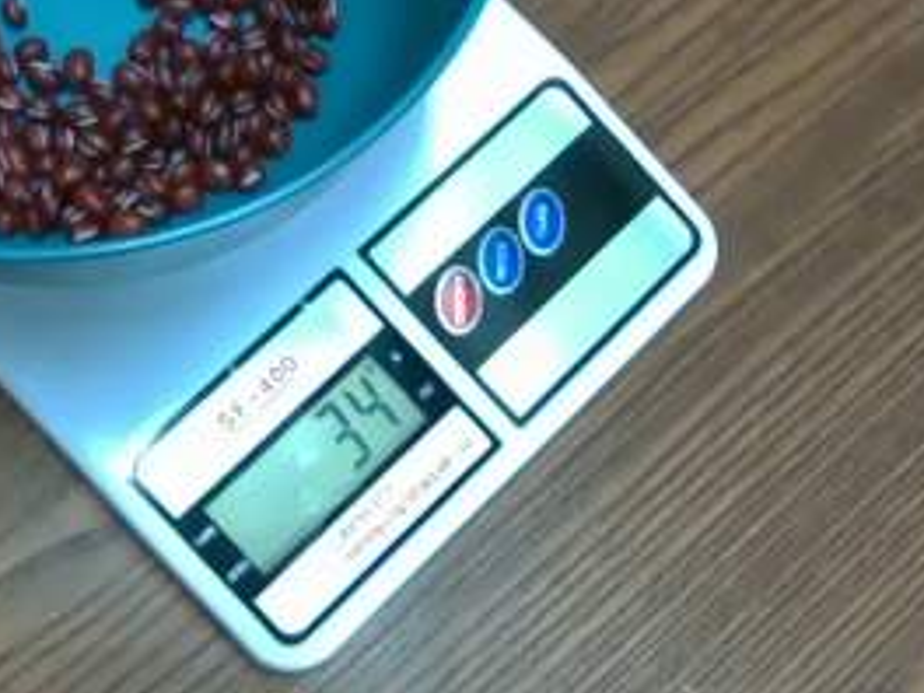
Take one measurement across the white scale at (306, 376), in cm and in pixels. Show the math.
Actual span ~ 15.1 cm
Edge pixels: (90, 477), (553, 50)
Span in the image = sqrt((553 - 90)**2 + (477 - 50)**2) = 630 px
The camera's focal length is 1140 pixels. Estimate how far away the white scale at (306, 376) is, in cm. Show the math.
Distance = focal length * actual span / span in the image = 1140 * 15.1 / 630 = 27.3 cm
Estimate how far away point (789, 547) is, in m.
0.278
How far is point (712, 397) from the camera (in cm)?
28.4
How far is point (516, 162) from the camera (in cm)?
27.0
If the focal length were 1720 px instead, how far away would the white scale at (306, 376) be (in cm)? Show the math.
Distance = focal length * actual span / span in the image = 1720 * 15.1 / 630 = 41.2 cm
